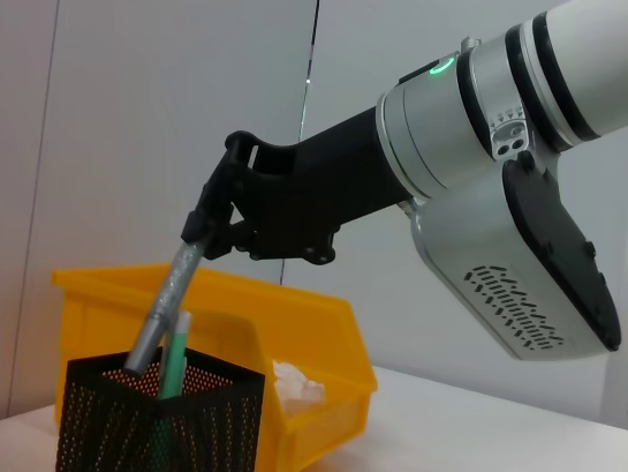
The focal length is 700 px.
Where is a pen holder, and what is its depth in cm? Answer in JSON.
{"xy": [116, 425], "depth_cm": 32.2}
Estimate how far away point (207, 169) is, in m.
0.744
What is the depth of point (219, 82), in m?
0.741
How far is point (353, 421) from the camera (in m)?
0.520
